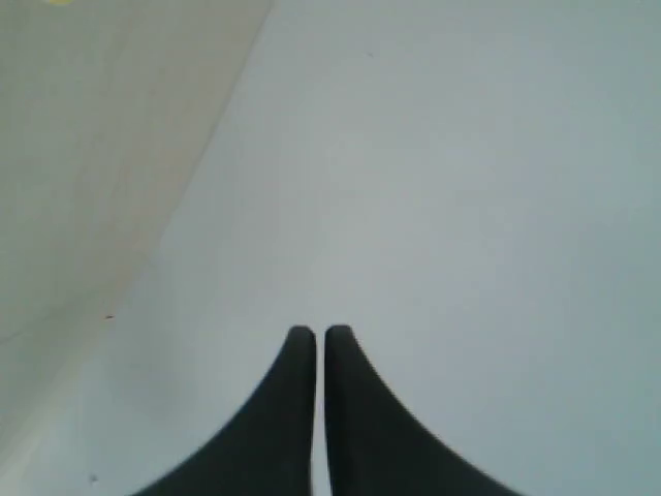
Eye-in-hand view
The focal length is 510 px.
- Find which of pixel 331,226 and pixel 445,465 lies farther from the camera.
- pixel 331,226
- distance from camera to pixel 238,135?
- 47.8 centimeters
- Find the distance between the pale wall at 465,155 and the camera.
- 42.2 centimeters
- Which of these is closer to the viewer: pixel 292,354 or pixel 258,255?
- pixel 292,354
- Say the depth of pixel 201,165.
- 48.8 centimeters
